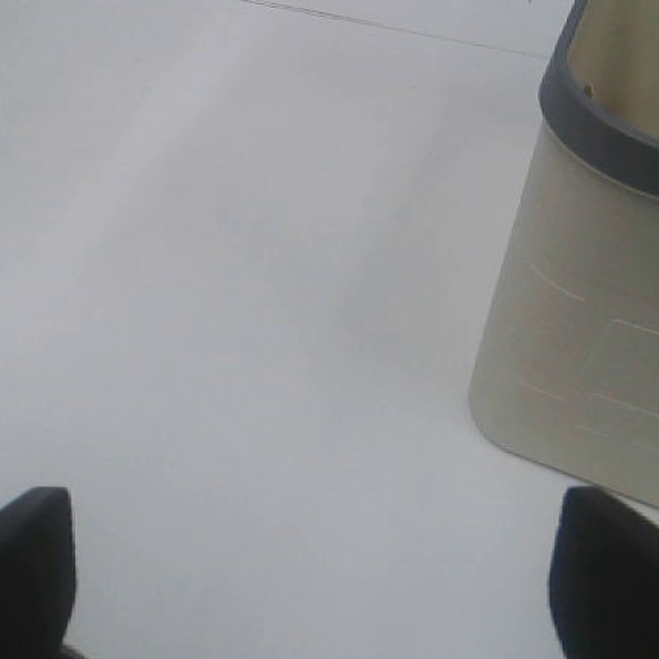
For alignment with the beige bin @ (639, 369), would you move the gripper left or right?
Right, no doubt.
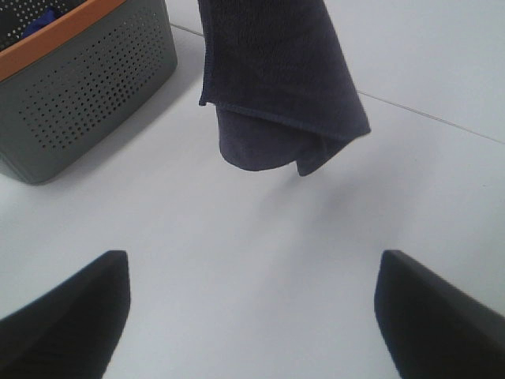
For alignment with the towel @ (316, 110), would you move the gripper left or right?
Right, no doubt.
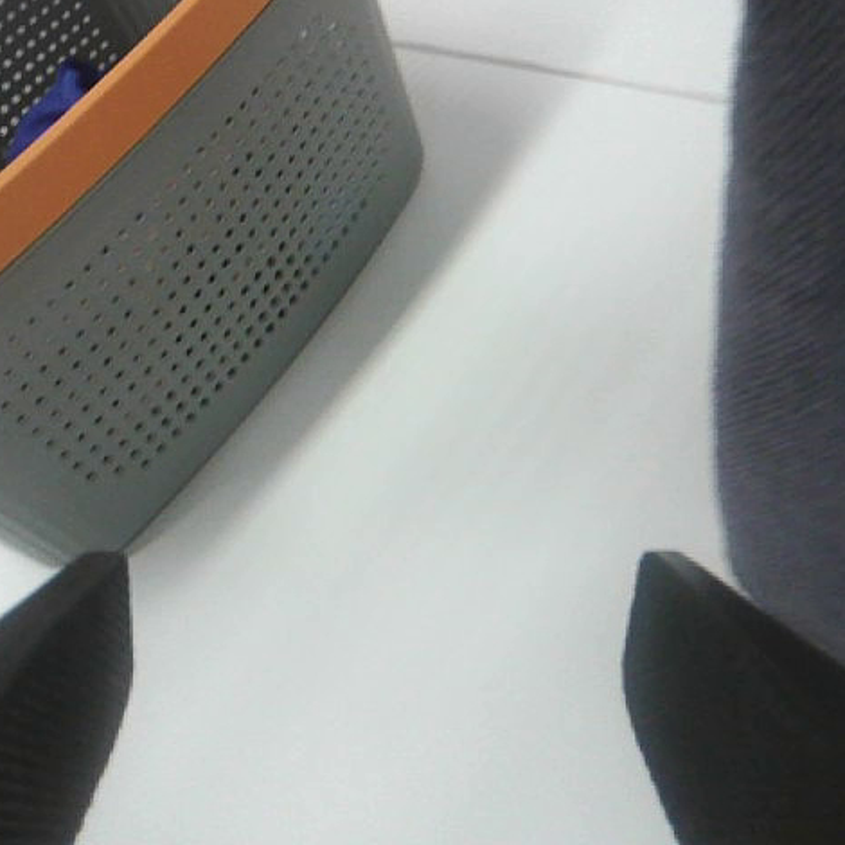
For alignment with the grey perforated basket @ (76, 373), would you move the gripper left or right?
Left, no doubt.
